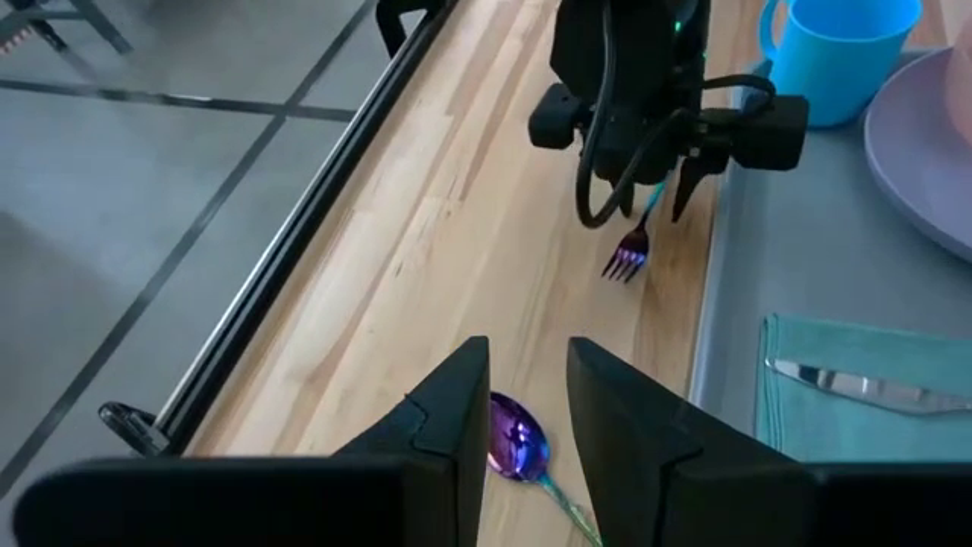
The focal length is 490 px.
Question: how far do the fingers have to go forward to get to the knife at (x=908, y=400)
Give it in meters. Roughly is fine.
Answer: Something like 0.16 meters.

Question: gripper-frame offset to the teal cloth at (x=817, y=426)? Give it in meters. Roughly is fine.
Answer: The gripper should go 0.19 meters right, 0.13 meters down and 0.15 meters forward.

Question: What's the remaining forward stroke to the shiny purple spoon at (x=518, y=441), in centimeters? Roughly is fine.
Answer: Roughly 17 centimeters ahead of the tips.

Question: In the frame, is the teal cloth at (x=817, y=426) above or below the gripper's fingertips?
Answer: In the frame, the teal cloth at (x=817, y=426) is below the gripper's fingertips.

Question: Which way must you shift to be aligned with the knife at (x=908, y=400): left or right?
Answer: The knife at (x=908, y=400)? right.

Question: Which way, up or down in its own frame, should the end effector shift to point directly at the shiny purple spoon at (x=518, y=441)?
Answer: The gripper should go down.

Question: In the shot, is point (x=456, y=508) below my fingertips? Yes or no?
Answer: Yes.

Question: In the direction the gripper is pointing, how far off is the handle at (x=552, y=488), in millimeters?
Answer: The handle at (x=552, y=488) is 156 millimeters ahead.

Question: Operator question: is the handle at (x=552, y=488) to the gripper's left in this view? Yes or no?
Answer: No.

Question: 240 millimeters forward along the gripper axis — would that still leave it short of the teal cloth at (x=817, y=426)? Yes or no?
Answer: No.

